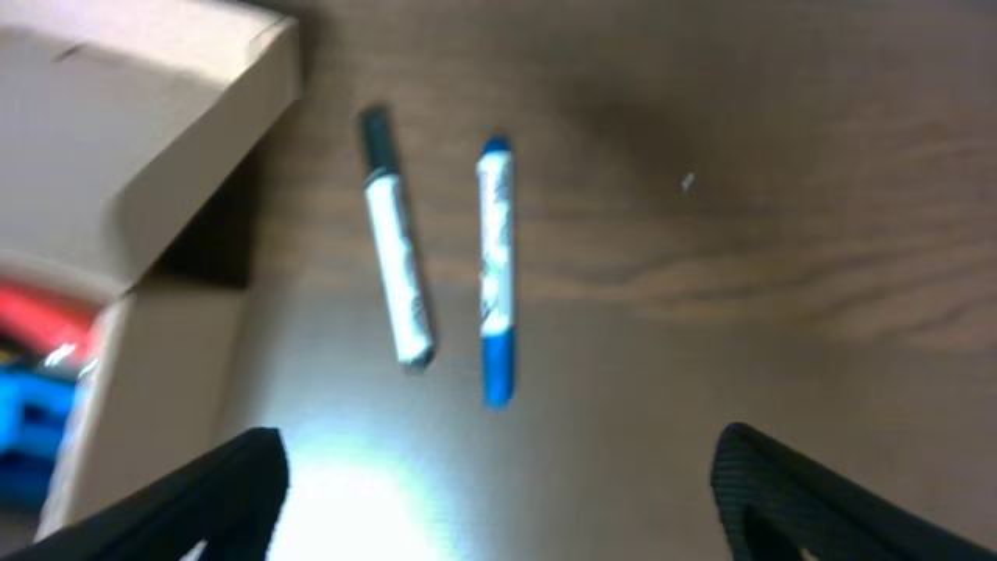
* **camera depth of the pen at (385, 197):** 26.5 cm
* **remaining stroke from the fingertips to the blue marker at (496, 158):** 19.8 cm
* **the pen at (385, 197) L-R distance from jaws:** left: 5.8 cm
* **the blue marker at (496, 158) height off gripper centerline, wrist view:** up: 1.8 cm
